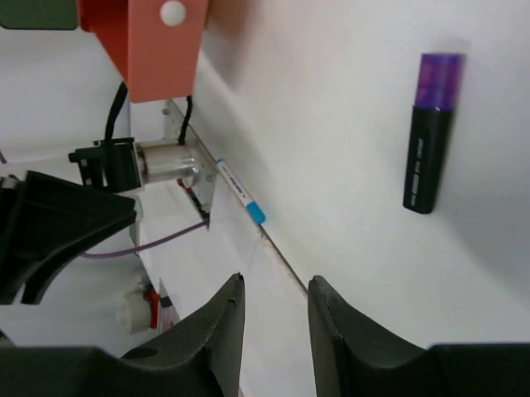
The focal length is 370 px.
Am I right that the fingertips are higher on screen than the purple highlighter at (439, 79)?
No
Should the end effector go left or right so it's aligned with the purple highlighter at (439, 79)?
Right
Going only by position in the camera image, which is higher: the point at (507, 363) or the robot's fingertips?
The robot's fingertips
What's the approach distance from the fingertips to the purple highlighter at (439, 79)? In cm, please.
Approximately 13.4cm
